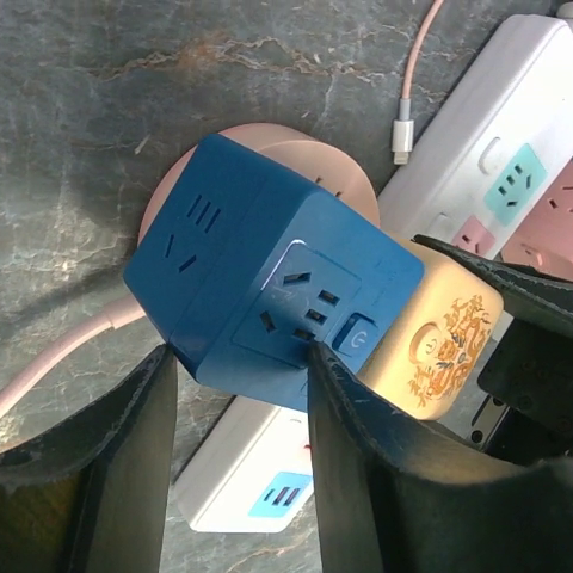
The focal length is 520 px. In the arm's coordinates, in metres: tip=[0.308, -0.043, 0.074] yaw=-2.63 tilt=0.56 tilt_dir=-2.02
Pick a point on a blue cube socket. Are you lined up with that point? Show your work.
Blue cube socket: pixel (264, 271)
Going straight down, the gripper lands at: (238, 352)
Error right in the image ≈ 0.003 m
Error up in the image ≈ 0.032 m
Image right, in the arm's axes = (cos(yaw), sin(yaw)) = (cos(-2.63), sin(-2.63)) = (-0.872, -0.490)
Image up, in the arm's axes = (-sin(yaw), cos(yaw)) = (0.490, -0.872)
Move = error right · image right + error up · image up = 0.003 · (-0.872, -0.490) + 0.032 · (0.490, -0.872) = (0.013, -0.029) m
New position = tip + move = (0.308, -0.043) + (0.013, -0.029) = (0.321, -0.072) m
Length of the move = √(0.013² + (-0.029)²) = 0.032 m
Lined up (within 0.02 m)? 0.032 ≥ 0.02, so no
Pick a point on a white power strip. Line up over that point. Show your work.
White power strip: pixel (513, 124)
Going straight down, the gripper lands at: (238, 352)
Error right in the image ≈ 0.168 m
Error up in the image ≈ 0.030 m
Image right, in the arm's axes = (cos(yaw), sin(yaw)) = (cos(-2.63), sin(-2.63)) = (-0.872, -0.490)
Image up, in the arm's axes = (-sin(yaw), cos(yaw)) = (0.490, -0.872)
Move = error right · image right + error up · image up = 0.168 · (-0.872, -0.490) + 0.030 · (0.490, -0.872) = (-0.132, -0.108) m
New position = tip + move = (0.308, -0.043) + (-0.132, -0.108) = (0.176, -0.151) m
Length of the move = √((-0.132)² + (-0.108)²) = 0.171 m
Lined up already (within 0.02 m)? 0.171 ≥ 0.02, so no
